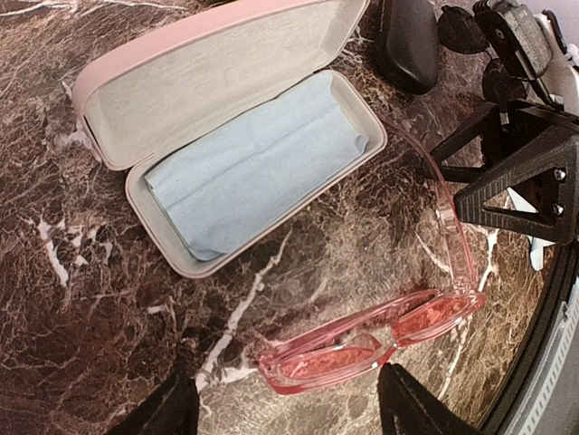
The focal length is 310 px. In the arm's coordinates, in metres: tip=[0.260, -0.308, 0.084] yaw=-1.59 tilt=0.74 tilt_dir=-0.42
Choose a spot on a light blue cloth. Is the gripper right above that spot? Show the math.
Light blue cloth: at (228, 185)
Going straight down, the gripper lands at: (244, 349)
Offset right in the picture ≈ -0.011 m
Offset up in the picture ≈ 0.090 m
Picture right, in the arm's axes = (cos(yaw), sin(yaw)) = (cos(-1.59), sin(-1.59)) = (-0.019, -1.000)
Picture up, in the arm's axes = (-sin(yaw), cos(yaw)) = (1.000, -0.019)
Move = offset right × picture right + offset up × picture up = -0.011 × (-0.019, -1.000) + 0.090 × (1.000, -0.019) = (0.090, 0.009) m
New position = tip + move = (0.260, -0.308) + (0.090, 0.009) = (0.350, -0.299) m
Distance to move = √(0.090² + 0.009²) = 0.090 m
Lined up (within 0.02 m)? 0.090 ≥ 0.02, so no
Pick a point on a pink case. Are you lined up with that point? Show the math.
Pink case: at (172, 85)
Going straight down, the gripper lands at: (244, 349)
Offset right in the picture ≈ -0.047 m
Offset up in the picture ≈ 0.123 m
Picture right, in the arm's axes = (cos(yaw), sin(yaw)) = (cos(-1.59), sin(-1.59)) = (-0.019, -1.000)
Picture up, in the arm's axes = (-sin(yaw), cos(yaw)) = (1.000, -0.019)
Move = offset right × picture right + offset up × picture up = -0.047 × (-0.019, -1.000) + 0.123 × (1.000, -0.019) = (0.124, 0.045) m
New position = tip + move = (0.260, -0.308) + (0.124, 0.045) = (0.384, -0.263) m
Distance to move = √(0.124² + 0.045²) = 0.132 m
Lined up (within 0.02 m)? 0.132 ≥ 0.02, so no
